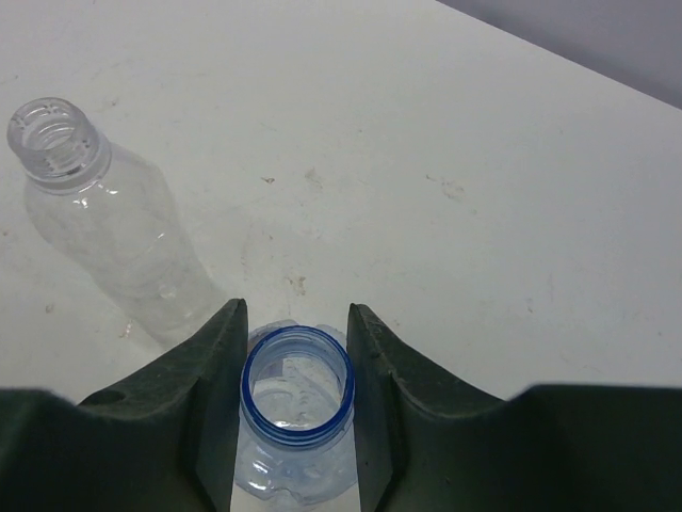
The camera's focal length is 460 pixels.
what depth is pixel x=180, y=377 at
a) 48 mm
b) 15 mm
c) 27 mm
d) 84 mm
d) 84 mm
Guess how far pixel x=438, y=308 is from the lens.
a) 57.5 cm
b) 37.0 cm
b) 37.0 cm
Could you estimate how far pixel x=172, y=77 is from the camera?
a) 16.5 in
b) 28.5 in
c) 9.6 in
a) 16.5 in
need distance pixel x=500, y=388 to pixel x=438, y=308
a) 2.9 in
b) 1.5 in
a) 2.9 in
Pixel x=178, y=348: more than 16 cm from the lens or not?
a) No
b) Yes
a) No
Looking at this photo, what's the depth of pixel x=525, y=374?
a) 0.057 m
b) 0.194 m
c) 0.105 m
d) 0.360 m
d) 0.360 m
